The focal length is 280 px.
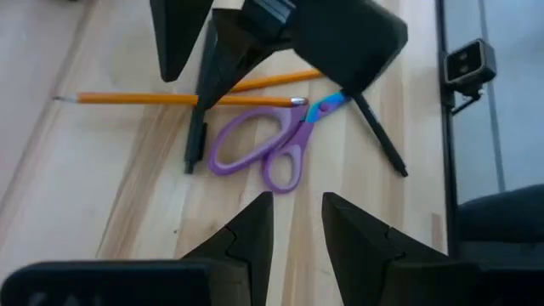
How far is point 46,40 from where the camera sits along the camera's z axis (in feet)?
0.604

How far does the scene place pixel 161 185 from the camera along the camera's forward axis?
7.61 inches

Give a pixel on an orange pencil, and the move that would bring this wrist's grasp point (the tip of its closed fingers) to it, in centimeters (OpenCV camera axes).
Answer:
(145, 99), offset (-9.7, -5.8, 7.5)

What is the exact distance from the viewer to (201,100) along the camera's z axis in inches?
6.86

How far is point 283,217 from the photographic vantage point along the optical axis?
0.742 feet

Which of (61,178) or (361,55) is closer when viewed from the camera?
(361,55)

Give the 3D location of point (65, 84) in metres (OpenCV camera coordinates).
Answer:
(-0.140, -0.048, 0.183)

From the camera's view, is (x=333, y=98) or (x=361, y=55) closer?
(x=361, y=55)

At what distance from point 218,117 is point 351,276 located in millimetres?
172

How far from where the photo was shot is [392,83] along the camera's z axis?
318 mm

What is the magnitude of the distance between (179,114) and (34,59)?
9.6 cm

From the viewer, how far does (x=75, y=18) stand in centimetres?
19.5

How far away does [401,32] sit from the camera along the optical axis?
10.0cm

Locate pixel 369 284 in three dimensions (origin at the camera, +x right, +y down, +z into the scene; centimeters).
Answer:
(2.3, 3.1, 6.6)

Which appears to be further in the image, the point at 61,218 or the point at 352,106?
the point at 352,106

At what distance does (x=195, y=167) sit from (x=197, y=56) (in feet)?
0.306

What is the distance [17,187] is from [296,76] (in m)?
0.218

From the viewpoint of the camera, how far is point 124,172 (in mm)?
185
